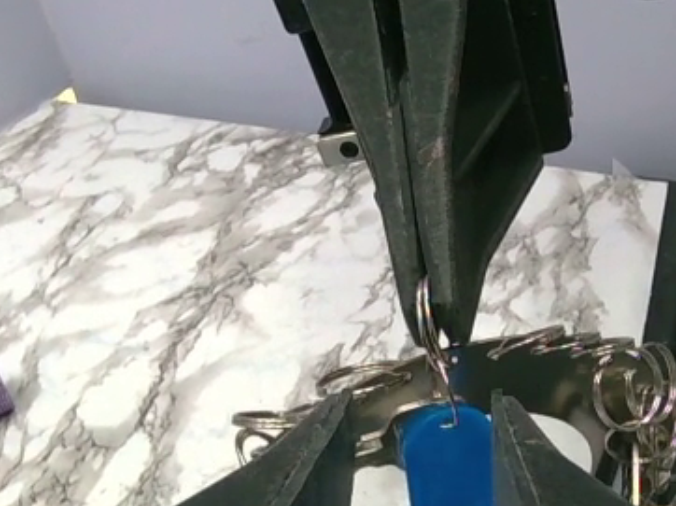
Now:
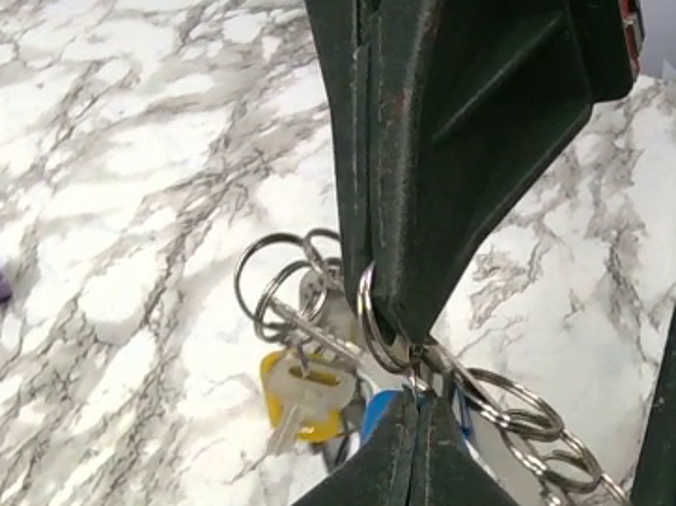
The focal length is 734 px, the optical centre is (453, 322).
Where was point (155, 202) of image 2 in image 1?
[148, 316]
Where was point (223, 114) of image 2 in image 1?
[209, 234]
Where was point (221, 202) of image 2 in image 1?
[209, 312]
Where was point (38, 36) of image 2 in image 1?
[38, 178]
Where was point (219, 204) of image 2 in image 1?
[207, 313]
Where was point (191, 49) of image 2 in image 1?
[179, 179]
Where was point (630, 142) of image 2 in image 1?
[585, 232]
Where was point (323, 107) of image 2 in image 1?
[302, 221]
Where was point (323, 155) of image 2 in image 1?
[303, 264]
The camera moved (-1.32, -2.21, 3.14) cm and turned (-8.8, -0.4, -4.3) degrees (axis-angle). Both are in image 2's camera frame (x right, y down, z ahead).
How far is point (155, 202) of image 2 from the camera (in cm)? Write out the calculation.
Same point in image 1: (148, 316)
Lens distortion: small
With the camera's turn undone = (148, 316) rotated by (8.8, 0.4, 4.3) degrees = (155, 179)
Parallax in y = 179 - 202 = -23 px
Pixels from centre = 179 - 322 = -143 px
Depth = (focal length * move down - pixels from centre * move ahead) / parallax = (734 * (-2.21) - (-143) * 3.14) / (-23) = (-1622.14 - (-449.02)) / (-23) = -1173.12 / (-23) = 51.0 cm
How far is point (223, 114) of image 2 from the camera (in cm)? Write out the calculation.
Same point in image 1: (209, 234)
Lens distortion: small
With the camera's turn undone = (209, 234) rotated by (8.8, 0.4, 4.3) degrees = (219, 98)
Parallax in y = 98 - 114 = -16 px
Pixels from centre = 98 - 322 = -224 px
Depth = (focal length * move down - pixels from centre * move ahead) / parallax = (734 * (-2.21) - (-224) * 3.14) / (-16) = (-1622.14 - (-703.36)) / (-16) = -918.78 / (-16) = 57.4 cm
